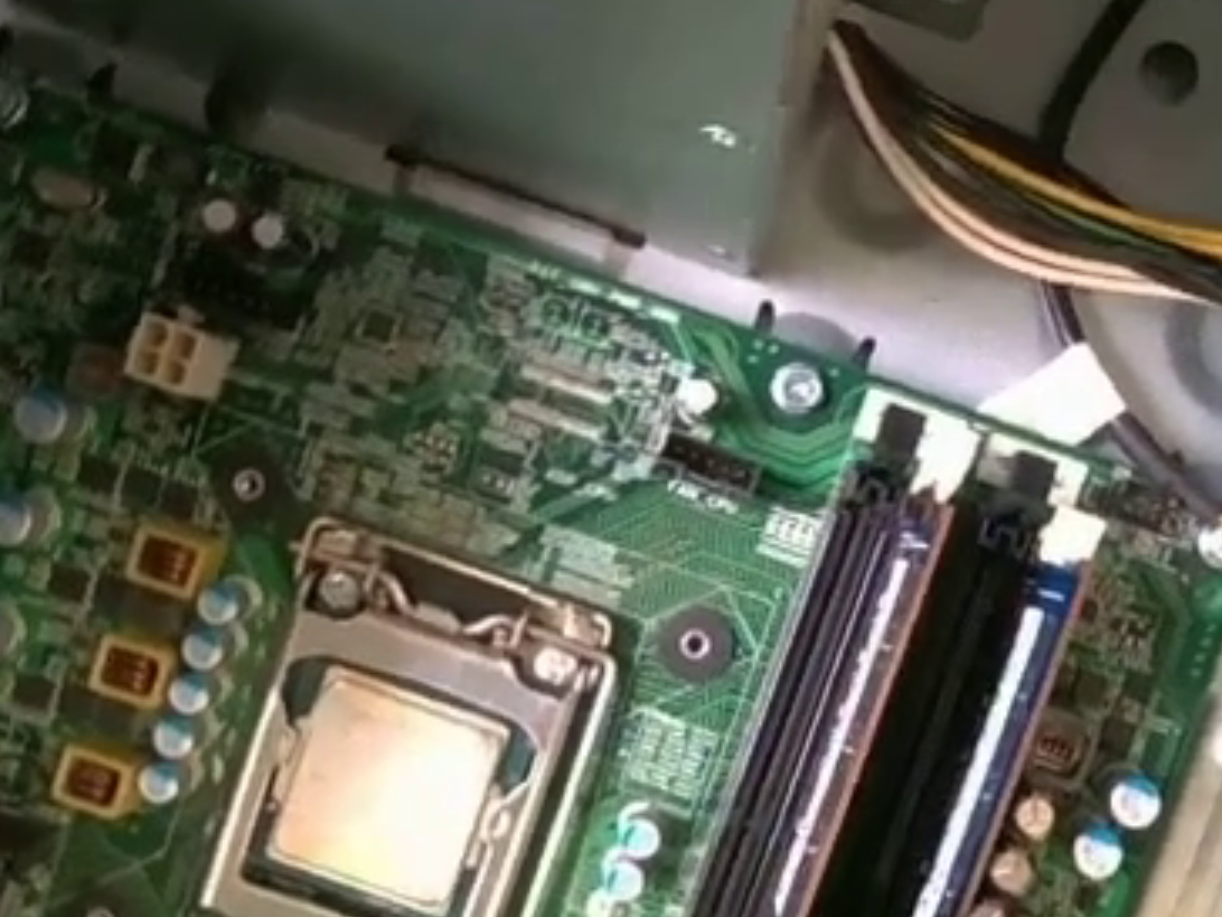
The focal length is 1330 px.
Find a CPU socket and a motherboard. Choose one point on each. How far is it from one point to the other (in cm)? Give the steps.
CPU socket: at (428, 733), depth ~ 20.7 cm
Motherboard: at (323, 666), depth ~ 20.7 cm
Offset in the image plane ~ 1.9 cm
Depth offset = 20.7 - 20.7 = 0.0 cm
Distance = sqrt(offset in the image plane**2 + depth offset**2) = sqrt(1.9**2 + 0.0**2) = 1.9 cm
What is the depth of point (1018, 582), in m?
0.198
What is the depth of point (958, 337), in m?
0.219
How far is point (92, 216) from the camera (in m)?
0.206
